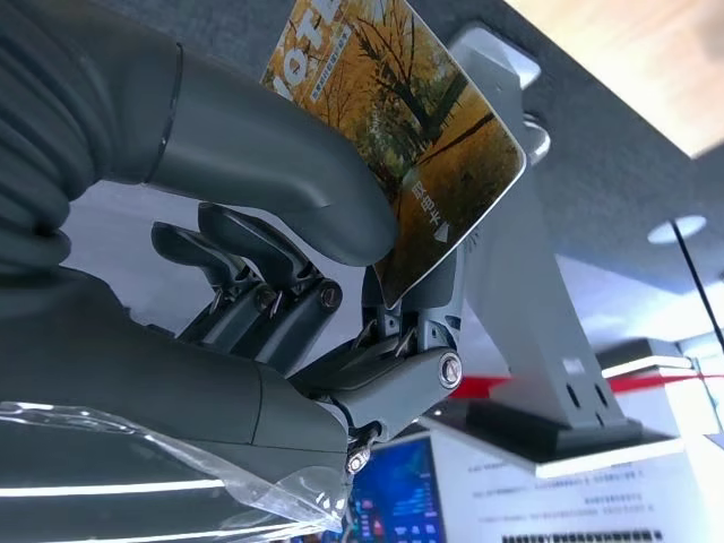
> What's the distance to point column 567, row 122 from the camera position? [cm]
164.6
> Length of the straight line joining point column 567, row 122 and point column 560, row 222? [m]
0.751
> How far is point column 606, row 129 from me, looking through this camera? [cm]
170.0
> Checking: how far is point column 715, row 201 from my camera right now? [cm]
227.1
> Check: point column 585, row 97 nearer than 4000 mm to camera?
yep
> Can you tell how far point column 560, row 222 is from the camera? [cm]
229.7
